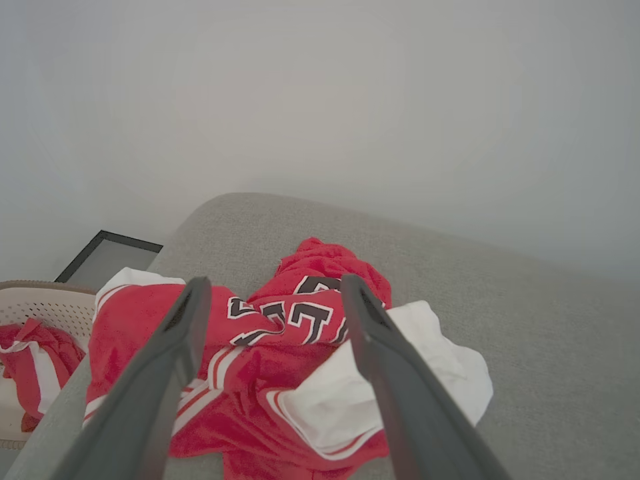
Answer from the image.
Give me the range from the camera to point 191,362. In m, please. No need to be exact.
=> 0.08 meters.
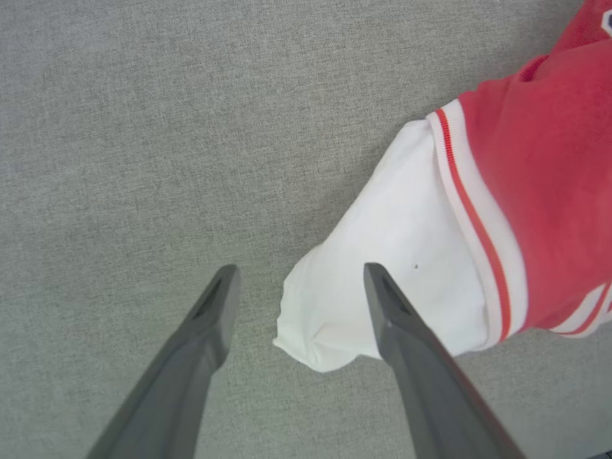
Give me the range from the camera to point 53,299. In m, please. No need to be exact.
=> 0.16 meters.
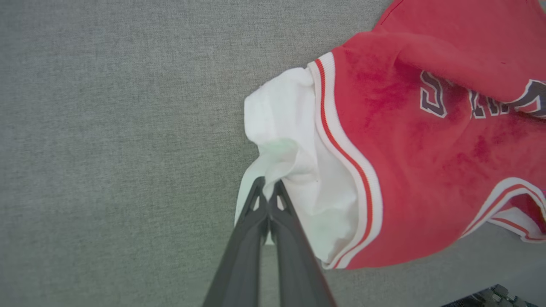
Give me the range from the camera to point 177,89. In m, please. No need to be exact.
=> 0.14 meters.
